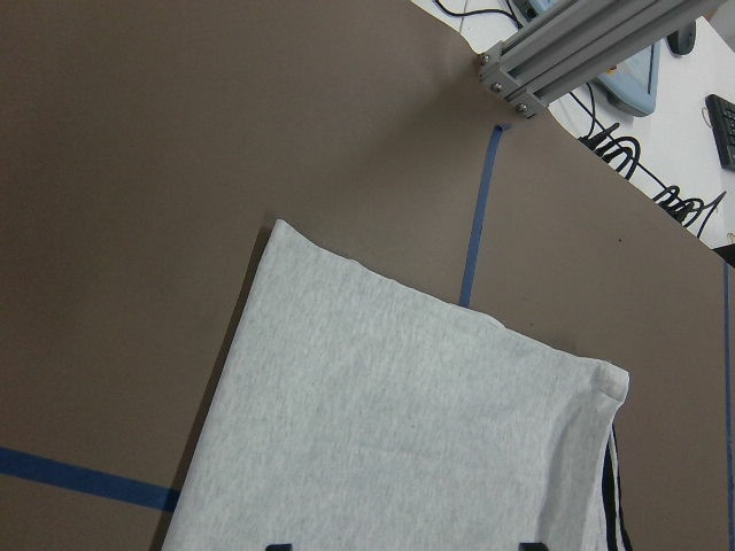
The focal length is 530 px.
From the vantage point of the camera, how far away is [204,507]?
0.256 metres

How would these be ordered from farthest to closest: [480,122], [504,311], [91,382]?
[480,122]
[504,311]
[91,382]

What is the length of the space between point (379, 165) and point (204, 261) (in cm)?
14.5

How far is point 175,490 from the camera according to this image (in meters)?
0.253

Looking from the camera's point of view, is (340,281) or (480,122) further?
(480,122)

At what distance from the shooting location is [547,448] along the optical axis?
1.308 feet

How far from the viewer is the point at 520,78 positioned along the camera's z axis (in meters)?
0.435

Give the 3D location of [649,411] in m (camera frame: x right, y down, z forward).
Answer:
(0.255, 0.120, 0.483)

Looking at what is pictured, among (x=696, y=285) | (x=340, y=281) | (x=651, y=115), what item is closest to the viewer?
(x=340, y=281)

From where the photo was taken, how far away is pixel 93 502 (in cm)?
23.4

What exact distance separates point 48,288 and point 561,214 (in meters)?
0.401

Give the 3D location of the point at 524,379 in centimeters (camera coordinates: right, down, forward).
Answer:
(11.7, 7.6, 40.2)

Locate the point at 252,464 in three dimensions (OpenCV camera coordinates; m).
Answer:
(-0.059, 0.095, 0.273)

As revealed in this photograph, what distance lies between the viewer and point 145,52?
11.67 inches

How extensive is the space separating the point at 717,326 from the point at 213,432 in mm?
569

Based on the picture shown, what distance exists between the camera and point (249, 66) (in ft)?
1.090

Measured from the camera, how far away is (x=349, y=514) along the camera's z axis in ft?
0.975

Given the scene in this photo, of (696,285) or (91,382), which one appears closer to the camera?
(91,382)

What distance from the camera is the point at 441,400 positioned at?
0.354 m

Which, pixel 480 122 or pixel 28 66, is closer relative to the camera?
pixel 28 66

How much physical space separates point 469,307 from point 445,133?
13.8cm

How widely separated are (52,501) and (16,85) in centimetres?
19.4

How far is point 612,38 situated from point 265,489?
372mm
